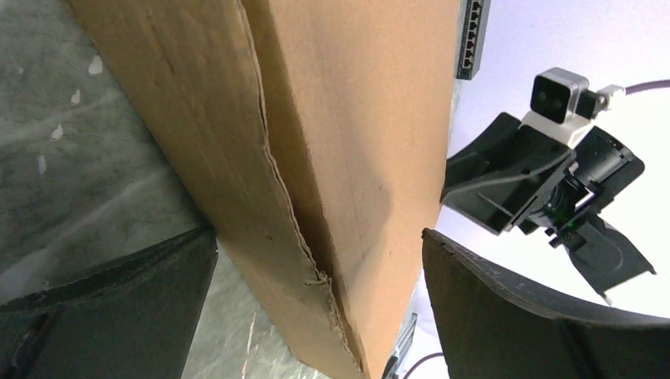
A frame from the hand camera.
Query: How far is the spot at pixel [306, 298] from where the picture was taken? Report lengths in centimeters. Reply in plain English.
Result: The spot at pixel [306, 298] has a depth from the camera of 14.4 cm.
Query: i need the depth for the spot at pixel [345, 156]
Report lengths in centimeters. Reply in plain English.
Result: Measured from the camera, the spot at pixel [345, 156] is 10.8 cm away.
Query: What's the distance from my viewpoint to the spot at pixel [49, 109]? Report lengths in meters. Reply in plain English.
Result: The spot at pixel [49, 109] lies at roughly 0.090 m from the camera.
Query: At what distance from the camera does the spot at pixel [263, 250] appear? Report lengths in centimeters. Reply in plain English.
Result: The depth of the spot at pixel [263, 250] is 13.2 cm.
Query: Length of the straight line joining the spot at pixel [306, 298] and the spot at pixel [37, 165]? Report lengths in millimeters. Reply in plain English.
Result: A straight line from the spot at pixel [306, 298] to the spot at pixel [37, 165] would be 98 mm long.
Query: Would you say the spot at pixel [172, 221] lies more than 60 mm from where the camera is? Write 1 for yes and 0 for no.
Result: 1
